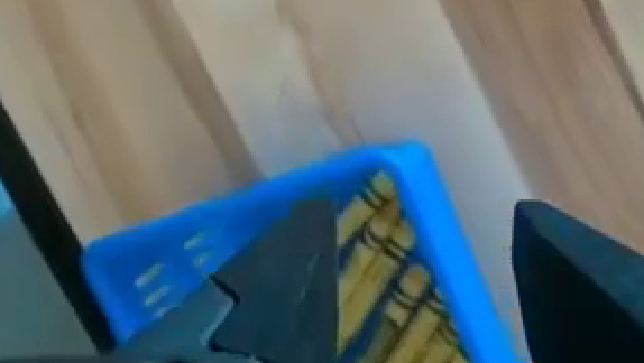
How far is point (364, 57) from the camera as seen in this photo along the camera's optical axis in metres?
0.241

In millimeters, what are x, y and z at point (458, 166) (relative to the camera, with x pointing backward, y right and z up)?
(-243, 46, 5)

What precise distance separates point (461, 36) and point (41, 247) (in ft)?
0.678

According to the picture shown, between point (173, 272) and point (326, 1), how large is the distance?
10.5 centimetres

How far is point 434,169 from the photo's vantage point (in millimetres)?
239

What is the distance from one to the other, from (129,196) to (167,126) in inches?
1.47

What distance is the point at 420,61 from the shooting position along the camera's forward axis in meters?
0.234

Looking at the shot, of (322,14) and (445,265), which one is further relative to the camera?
(322,14)

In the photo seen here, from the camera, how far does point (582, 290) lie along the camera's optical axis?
80mm

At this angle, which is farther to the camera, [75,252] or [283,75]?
[75,252]

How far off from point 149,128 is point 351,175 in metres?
0.088

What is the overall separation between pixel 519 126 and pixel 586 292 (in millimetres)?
158

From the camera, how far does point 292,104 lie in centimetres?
25.7

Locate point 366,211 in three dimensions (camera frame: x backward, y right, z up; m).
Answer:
(-0.251, 0.016, -0.010)

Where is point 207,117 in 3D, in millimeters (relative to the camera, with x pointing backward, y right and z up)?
(-272, -42, 24)

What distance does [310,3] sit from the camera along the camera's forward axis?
241 millimetres

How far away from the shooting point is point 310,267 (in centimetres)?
8.1

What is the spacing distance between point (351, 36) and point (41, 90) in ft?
0.442

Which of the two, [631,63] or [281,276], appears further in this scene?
[631,63]

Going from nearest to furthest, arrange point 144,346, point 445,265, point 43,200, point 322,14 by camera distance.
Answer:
point 144,346 → point 445,265 → point 322,14 → point 43,200

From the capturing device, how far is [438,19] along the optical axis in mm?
227

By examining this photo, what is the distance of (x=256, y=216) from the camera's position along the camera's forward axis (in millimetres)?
243

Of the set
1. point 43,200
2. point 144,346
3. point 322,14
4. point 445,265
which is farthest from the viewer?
point 43,200
